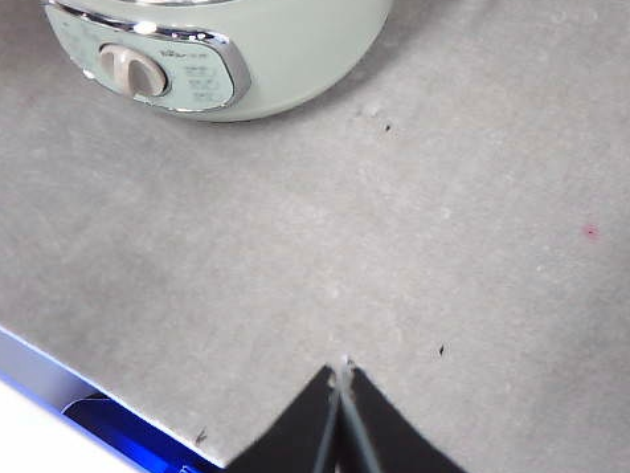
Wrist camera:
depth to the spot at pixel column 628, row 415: 0.362 meters
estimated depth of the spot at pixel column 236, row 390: 0.382 meters
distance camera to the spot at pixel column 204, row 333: 0.395 meters
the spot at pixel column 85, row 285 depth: 0.410 meters
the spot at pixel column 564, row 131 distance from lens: 0.428 meters
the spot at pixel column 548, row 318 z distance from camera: 0.385 meters
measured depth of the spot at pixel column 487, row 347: 0.381 meters
